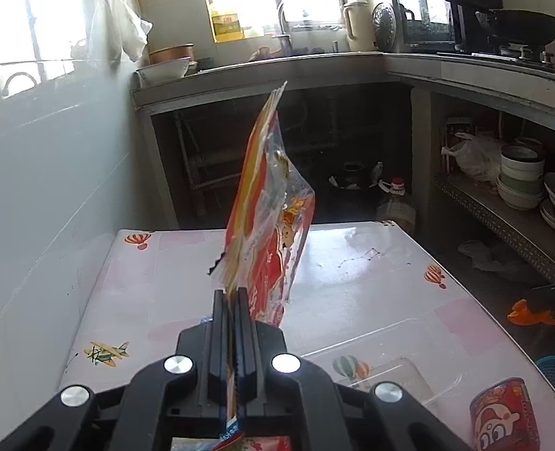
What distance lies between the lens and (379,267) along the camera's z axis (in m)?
0.500

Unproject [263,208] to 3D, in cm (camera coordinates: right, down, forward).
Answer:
(-0.6, -0.7, 13.3)

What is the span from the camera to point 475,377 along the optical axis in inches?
11.61

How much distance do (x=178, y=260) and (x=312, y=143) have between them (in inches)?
43.30

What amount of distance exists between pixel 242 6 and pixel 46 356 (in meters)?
1.714

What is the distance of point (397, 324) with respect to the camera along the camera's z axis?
391 mm

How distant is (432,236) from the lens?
3.945ft

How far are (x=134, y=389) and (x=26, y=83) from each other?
0.560 metres

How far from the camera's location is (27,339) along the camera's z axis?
1.035ft

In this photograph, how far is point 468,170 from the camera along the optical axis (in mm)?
984

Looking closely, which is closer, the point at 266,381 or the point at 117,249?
the point at 266,381

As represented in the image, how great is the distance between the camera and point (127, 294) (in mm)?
493

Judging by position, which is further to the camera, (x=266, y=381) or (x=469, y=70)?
(x=469, y=70)

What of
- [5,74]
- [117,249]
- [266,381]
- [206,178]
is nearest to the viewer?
[266,381]

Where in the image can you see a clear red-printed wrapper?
[267, 231]

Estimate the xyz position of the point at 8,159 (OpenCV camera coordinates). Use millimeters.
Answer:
(-371, -95, 335)

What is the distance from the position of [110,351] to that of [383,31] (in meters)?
1.727

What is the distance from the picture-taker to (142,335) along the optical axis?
407 mm
